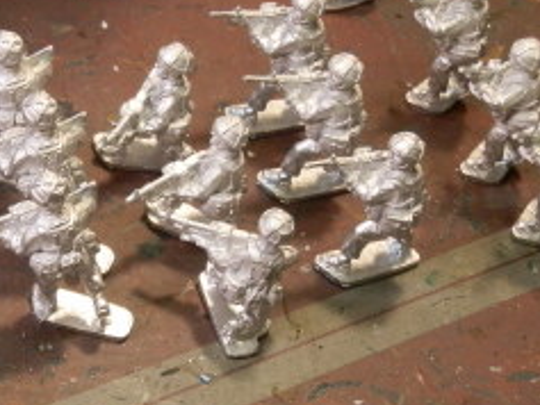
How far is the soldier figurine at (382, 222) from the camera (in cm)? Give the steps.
Edge pixels: (397, 132), (383, 278)
Actual span ≈ 2.0 cm
Apparent span = √((397 - 383)² + (278 - 132)²) = 147 px
Focal length ≈ 2150 px
Depth = focal length × actual span / apparent span = 2150 × 2.0 / 147 = 29.3 cm
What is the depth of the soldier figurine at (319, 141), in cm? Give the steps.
Edge pixels: (335, 53), (315, 197)
Actual span ≈ 2.0 cm
Apparent span = √((335 - 315)² + (197 - 53)²) = 145 px
Depth = focal length × actual span / apparent span = 2150 × 2.0 / 145 = 29.7 cm
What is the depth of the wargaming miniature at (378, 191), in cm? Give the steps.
Edge pixels: (394, 134), (380, 279)
Actual span ≈ 2.0 cm
Apparent span = √((394 - 380)² + (279 - 134)²) = 146 px
Depth = focal length × actual span / apparent span = 2150 × 2.0 / 146 = 29.5 cm
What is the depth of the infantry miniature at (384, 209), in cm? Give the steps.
Edge pixels: (392, 135), (379, 279)
Actual span ≈ 1.9 cm
Apparent span = √((392 - 379)² + (279 - 135)²) = 145 px
Depth = focal length × actual span / apparent span = 2150 × 1.9 / 145 = 28.2 cm
